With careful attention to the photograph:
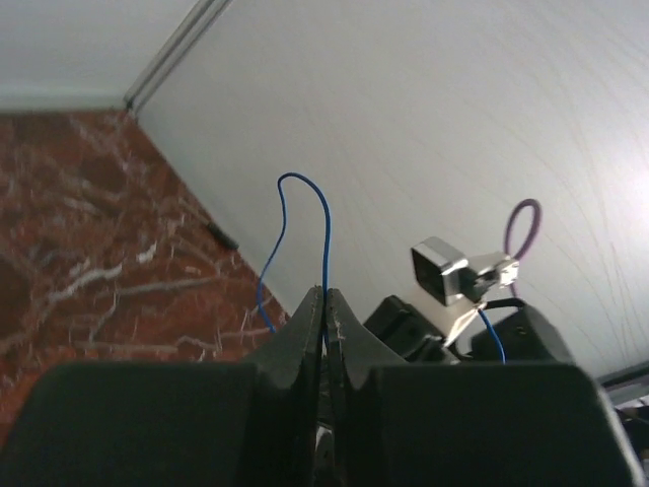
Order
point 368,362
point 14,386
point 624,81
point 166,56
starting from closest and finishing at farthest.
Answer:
point 368,362
point 14,386
point 624,81
point 166,56

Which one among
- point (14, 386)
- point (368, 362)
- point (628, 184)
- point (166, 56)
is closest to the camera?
point (368, 362)

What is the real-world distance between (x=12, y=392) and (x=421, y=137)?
658mm

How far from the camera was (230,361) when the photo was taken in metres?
0.638

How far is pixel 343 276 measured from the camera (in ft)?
2.733

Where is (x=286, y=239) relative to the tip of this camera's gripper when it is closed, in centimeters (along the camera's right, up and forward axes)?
(-7.7, 2.8, 69.3)

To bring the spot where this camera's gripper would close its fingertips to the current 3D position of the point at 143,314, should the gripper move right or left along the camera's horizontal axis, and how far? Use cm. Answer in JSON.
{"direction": "left", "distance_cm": 25.4}

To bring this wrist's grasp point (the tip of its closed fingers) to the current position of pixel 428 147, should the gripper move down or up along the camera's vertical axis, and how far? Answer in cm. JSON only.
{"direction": "up", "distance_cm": 18.8}

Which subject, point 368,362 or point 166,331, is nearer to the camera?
point 368,362

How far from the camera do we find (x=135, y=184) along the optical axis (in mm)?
691

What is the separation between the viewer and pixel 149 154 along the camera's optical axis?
29.93 inches

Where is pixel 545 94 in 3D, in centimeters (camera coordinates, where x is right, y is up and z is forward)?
(34.1, 23.3, 61.2)

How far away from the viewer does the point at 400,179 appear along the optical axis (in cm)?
72.6

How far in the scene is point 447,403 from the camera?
0.032 metres

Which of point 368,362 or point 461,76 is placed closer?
point 368,362

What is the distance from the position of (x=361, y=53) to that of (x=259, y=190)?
12.87 inches

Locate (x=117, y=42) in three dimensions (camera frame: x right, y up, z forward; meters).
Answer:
(-0.341, 0.331, 0.641)

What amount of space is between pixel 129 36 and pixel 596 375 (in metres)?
1.030

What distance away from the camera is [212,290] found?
694mm

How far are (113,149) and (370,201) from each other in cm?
47.2

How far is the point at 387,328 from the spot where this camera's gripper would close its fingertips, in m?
0.166

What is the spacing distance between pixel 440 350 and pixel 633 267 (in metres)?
0.574

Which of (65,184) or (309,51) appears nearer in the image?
(65,184)

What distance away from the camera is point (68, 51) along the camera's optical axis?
23.05 inches

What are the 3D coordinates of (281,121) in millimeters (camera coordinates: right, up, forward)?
(-85, 235, 755)

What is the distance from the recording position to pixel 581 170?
634 mm

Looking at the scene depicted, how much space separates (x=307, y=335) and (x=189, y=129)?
81.8 cm
